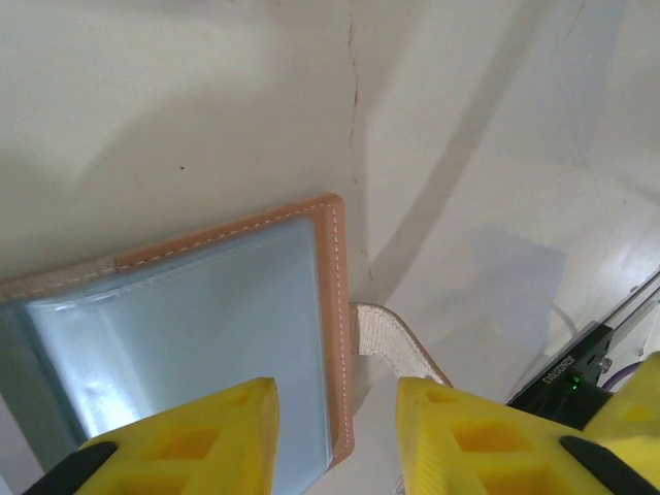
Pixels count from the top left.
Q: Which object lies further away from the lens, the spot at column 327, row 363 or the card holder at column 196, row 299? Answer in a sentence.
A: The spot at column 327, row 363, it's more distant.
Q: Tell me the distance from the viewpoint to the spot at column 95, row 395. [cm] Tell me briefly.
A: Looks like 8.0 cm.
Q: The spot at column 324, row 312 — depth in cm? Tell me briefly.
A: 11.6 cm, roughly.
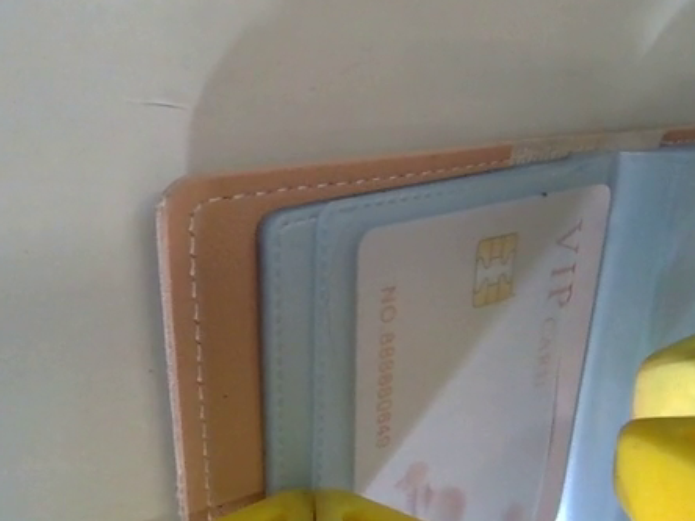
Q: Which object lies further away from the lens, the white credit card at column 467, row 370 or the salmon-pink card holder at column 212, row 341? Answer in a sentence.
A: The white credit card, it's more distant.
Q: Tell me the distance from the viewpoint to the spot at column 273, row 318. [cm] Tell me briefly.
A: Looks like 7.9 cm.
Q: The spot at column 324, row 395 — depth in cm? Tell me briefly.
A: 8.7 cm, roughly.
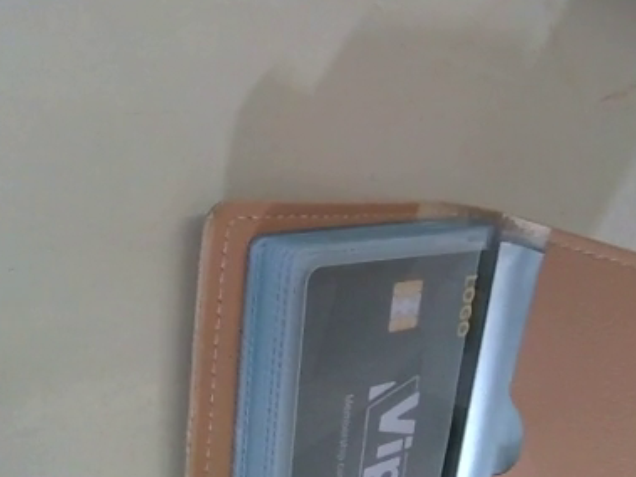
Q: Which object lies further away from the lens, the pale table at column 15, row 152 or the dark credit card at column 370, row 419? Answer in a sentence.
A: The dark credit card, it's more distant.
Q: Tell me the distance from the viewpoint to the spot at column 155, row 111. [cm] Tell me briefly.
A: Looks like 11.5 cm.
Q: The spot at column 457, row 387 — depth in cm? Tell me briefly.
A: 15.1 cm, roughly.
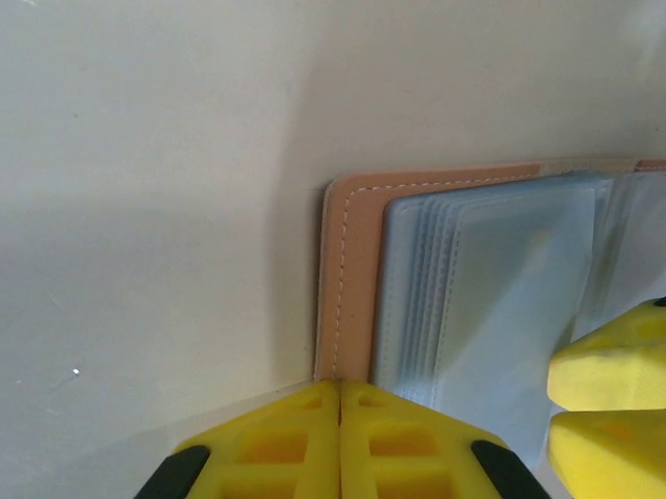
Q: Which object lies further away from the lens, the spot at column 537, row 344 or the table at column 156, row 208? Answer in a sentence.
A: The spot at column 537, row 344, it's more distant.
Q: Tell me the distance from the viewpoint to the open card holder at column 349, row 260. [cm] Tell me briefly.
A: Looks like 7.9 cm.
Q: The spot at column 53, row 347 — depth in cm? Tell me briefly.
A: 6.2 cm, roughly.
